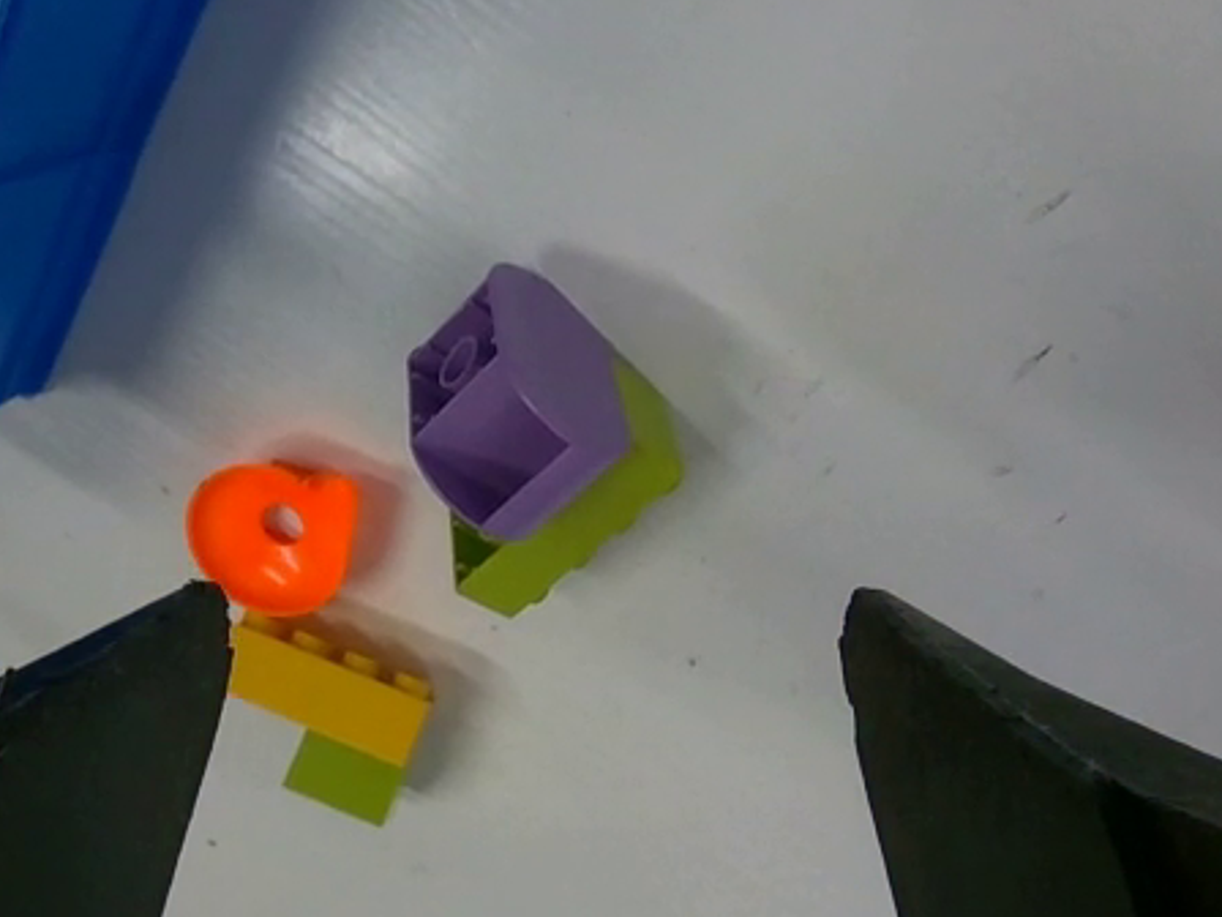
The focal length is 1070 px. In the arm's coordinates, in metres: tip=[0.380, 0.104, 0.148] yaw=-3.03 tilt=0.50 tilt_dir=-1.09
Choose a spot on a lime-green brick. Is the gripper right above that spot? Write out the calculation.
Lime-green brick: at (334, 773)
Going straight down, the gripper lands at: (656, 337)
Gap right in the image ≈ -0.087 m
Gap up in the image ≈ -0.128 m
Image right, in the arm's axes = (cos(yaw), sin(yaw)) = (cos(-3.03), sin(-3.03)) = (-0.994, -0.111)
Image up, in the arm's axes = (-sin(yaw), cos(yaw)) = (0.111, -0.994)
Move = gap right × image right + gap up × image up = -0.087 × (-0.994, -0.111) + (-0.128) × (0.111, -0.994) = (0.072, 0.137) m
Target = tip + move = (0.380, 0.104) + (0.072, 0.137) = (0.452, 0.241) m
Distance to move = √(0.072² + 0.137²) = 0.155 m
Lined up (within 0.02 m)? 0.155 ≥ 0.02, so no
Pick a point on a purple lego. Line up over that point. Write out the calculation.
Purple lego: at (514, 399)
Going straight down, the gripper lands at: (656, 337)
Gap right in the image ≈ -0.023 m
Gap up in the image ≈ 0.001 m
Image right, in the arm's axes = (cos(yaw), sin(yaw)) = (cos(-3.03), sin(-3.03)) = (-0.994, -0.111)
Image up, in the arm's axes = (-sin(yaw), cos(yaw)) = (0.111, -0.994)
Move = gap right × image right + gap up × image up = -0.023 × (-0.994, -0.111) + 0.001 × (0.111, -0.994) = (0.023, 0.002) m
Target = tip + move = (0.380, 0.104) + (0.023, 0.002) = (0.403, 0.106) m
Distance to move = √(0.023² + 0.002²) = 0.023 m
Lined up already (within 0.02 m)? 0.023 ≥ 0.02, so no
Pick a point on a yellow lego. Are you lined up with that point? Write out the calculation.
Yellow lego: at (350, 700)
Going straight down, the gripper lands at: (656, 337)
Gap right in the image ≈ -0.081 m
Gap up in the image ≈ -0.103 m
Image right, in the arm's axes = (cos(yaw), sin(yaw)) = (cos(-3.03), sin(-3.03)) = (-0.994, -0.111)
Image up, in the arm's axes = (-sin(yaw), cos(yaw)) = (0.111, -0.994)
Move = gap right × image right + gap up × image up = -0.081 × (-0.994, -0.111) + (-0.103) × (0.111, -0.994) = (0.069, 0.111) m
Target = tip + move = (0.380, 0.104) + (0.069, 0.111) = (0.449, 0.215) m
Distance to move = √(0.069² + 0.111²) = 0.131 m
Lined up (within 0.02 m)? 0.131 ≥ 0.02, so no
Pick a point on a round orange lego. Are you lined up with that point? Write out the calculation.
Round orange lego: at (265, 528)
Going straight down, the gripper lands at: (656, 337)
Gap right in the image ≈ -0.112 m
Gap up in the image ≈ -0.063 m
Image right, in the arm's axes = (cos(yaw), sin(yaw)) = (cos(-3.03), sin(-3.03)) = (-0.994, -0.111)
Image up, in the arm's axes = (-sin(yaw), cos(yaw)) = (0.111, -0.994)
Move = gap right × image right + gap up × image up = -0.112 × (-0.994, -0.111) + (-0.063) × (0.111, -0.994) = (0.104, 0.075) m
Target = tip + move = (0.380, 0.104) + (0.104, 0.075) = (0.484, 0.179) m
Distance to move = √(0.104² + 0.075²) = 0.128 m
Lined up (within 0.02 m)? 0.128 ≥ 0.02, so no
